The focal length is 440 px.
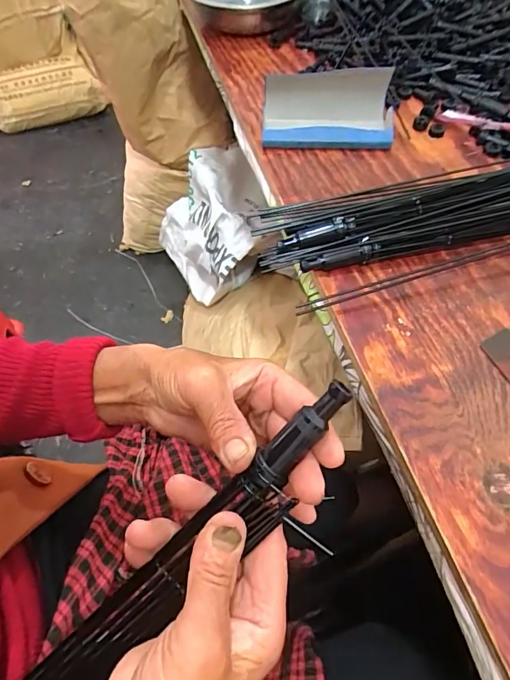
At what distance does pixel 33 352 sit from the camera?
13.18 inches

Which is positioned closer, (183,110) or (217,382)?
(217,382)

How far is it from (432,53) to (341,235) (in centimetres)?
38.9

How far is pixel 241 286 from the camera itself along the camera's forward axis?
101.8 cm

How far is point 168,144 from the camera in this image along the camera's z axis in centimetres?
111.5

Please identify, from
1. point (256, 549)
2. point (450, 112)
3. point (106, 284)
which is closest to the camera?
point (256, 549)

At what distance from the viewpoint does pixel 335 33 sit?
712 millimetres

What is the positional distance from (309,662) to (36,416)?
12.41 inches

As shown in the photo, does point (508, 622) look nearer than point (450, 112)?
Yes

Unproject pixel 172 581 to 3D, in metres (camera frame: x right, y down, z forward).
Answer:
(-0.046, 0.134, 0.246)

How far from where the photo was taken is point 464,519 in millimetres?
306

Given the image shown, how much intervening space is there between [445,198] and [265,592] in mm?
384

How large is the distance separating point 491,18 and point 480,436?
0.658 metres

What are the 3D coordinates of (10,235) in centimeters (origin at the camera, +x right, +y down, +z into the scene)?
(-95.6, -41.0, 167.8)

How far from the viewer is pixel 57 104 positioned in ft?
7.011

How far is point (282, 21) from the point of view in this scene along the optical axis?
2.405ft

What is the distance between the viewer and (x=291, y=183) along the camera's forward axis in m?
0.511

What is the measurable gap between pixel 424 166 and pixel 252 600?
501 millimetres

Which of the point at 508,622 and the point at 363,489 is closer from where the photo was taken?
the point at 508,622

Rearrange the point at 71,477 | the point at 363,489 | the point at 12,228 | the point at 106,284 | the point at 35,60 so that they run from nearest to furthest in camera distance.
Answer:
the point at 71,477
the point at 363,489
the point at 106,284
the point at 12,228
the point at 35,60

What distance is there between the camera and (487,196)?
43.6 centimetres

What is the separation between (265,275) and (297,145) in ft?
1.530

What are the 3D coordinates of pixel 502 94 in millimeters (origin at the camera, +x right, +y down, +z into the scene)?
(326, -325, 579)
